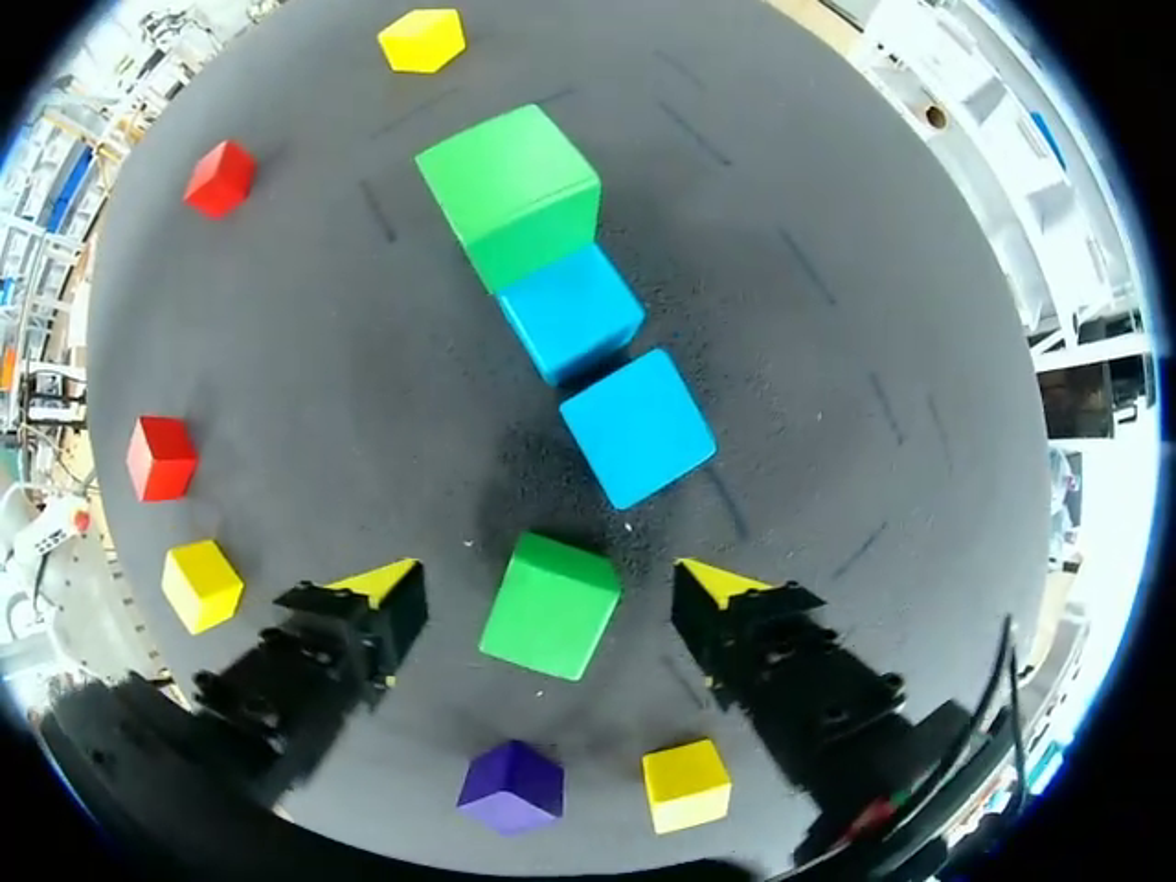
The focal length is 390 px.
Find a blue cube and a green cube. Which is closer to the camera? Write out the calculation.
Blue cube: pixel (638, 427), depth ≈ 9.1 cm
Green cube: pixel (517, 192), depth ≈ 6.5 cm
Depths: 6.5 < 9.1
Answer: green cube
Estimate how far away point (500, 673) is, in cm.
12.0
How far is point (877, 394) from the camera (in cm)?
11.8
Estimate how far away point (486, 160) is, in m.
0.065
